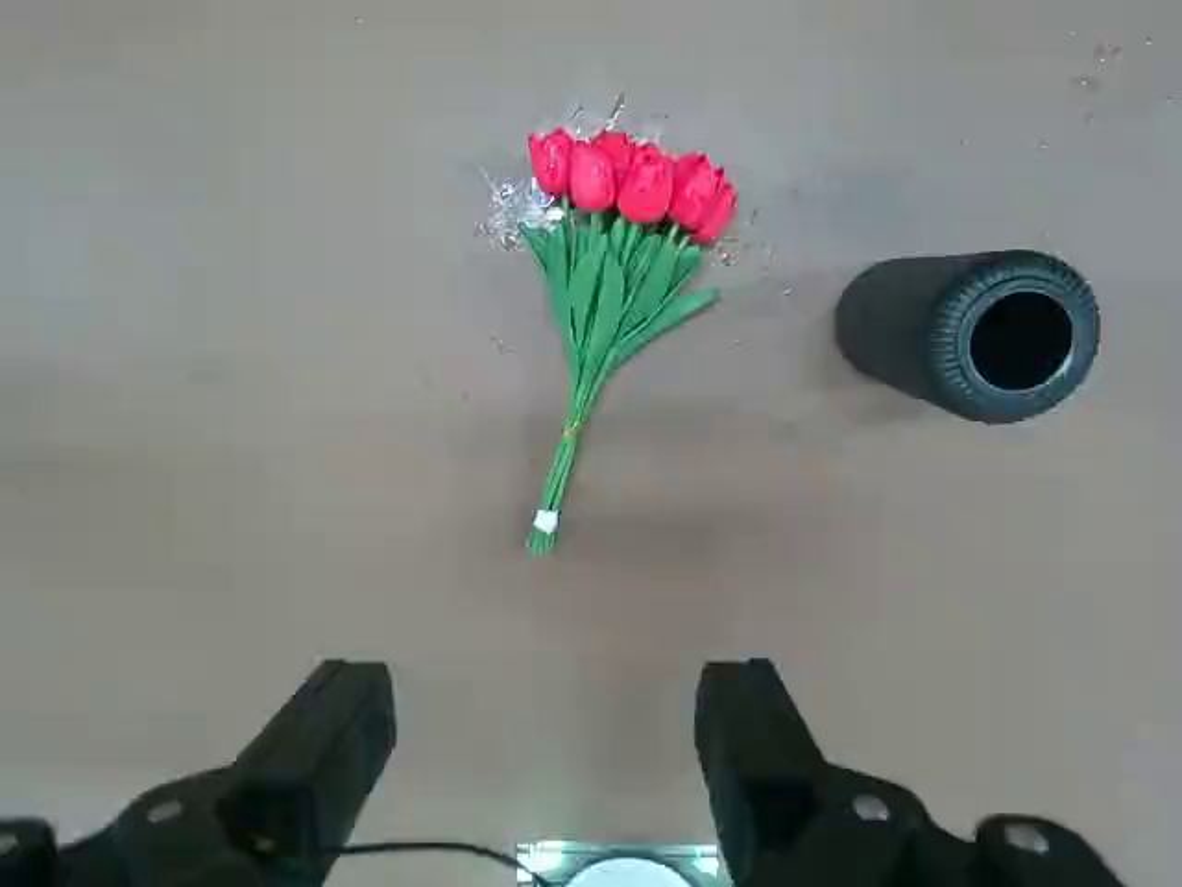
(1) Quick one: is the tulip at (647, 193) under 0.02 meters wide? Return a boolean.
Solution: False
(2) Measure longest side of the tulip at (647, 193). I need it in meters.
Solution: Roughly 0.055 meters.
